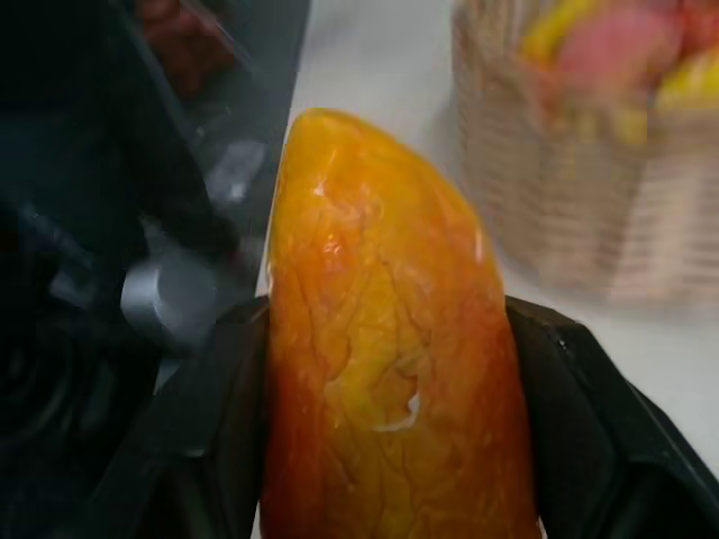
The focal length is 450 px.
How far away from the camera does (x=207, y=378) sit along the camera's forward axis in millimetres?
62

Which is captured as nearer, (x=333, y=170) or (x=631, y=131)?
(x=333, y=170)

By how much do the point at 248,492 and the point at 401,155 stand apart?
0.210 feet

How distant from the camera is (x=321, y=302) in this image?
72 mm

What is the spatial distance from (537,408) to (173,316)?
1.475 ft

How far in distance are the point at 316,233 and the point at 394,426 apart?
34 millimetres

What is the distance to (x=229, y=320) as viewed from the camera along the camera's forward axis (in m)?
0.075

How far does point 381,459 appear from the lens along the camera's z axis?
6.3cm

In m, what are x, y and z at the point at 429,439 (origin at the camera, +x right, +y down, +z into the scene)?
(0.011, 0.025, 0.065)

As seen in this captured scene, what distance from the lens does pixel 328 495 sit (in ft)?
0.209

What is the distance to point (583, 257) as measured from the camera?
0.194 meters

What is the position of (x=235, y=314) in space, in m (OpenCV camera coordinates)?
(-0.020, 0.008, 0.077)

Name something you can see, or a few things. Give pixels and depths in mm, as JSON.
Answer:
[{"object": "mango", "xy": [389, 361], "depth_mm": 67}]

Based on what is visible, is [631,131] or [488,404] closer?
[488,404]

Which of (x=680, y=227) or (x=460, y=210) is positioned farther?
(x=680, y=227)

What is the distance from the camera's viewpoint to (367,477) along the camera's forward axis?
0.063 meters

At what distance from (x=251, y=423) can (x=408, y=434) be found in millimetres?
23

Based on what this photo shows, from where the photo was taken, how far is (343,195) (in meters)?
0.079
